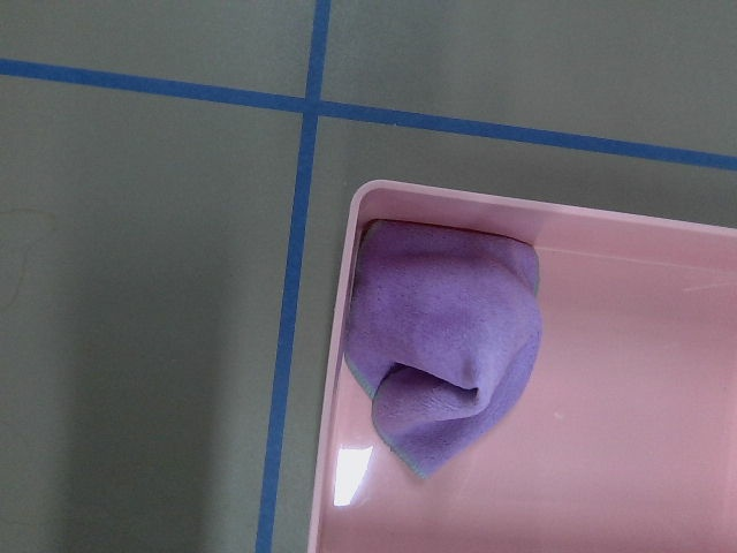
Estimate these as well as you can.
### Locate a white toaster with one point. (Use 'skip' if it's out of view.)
skip

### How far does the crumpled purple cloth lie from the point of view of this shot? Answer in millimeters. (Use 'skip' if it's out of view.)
272mm

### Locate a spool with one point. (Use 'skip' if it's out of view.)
skip

